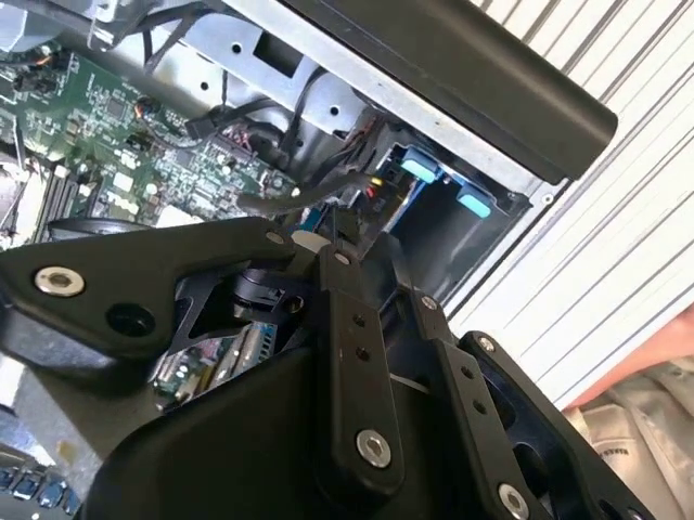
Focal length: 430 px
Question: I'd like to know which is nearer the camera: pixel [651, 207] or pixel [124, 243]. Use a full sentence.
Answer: For pixel [651, 207] versus pixel [124, 243], closer to the camera is pixel [124, 243].

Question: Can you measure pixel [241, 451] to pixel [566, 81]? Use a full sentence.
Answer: In the real scene, pixel [241, 451] and pixel [566, 81] are separated by 7.2 inches, point to point.

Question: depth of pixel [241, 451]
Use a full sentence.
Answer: The depth of pixel [241, 451] is 2.4 inches.

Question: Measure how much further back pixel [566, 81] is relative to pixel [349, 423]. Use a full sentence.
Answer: In this image, pixel [566, 81] is behind pixel [349, 423] by roughly 4.2 inches.

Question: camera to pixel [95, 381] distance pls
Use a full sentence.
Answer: The distance from the camera to pixel [95, 381] comes out to 2.5 inches.

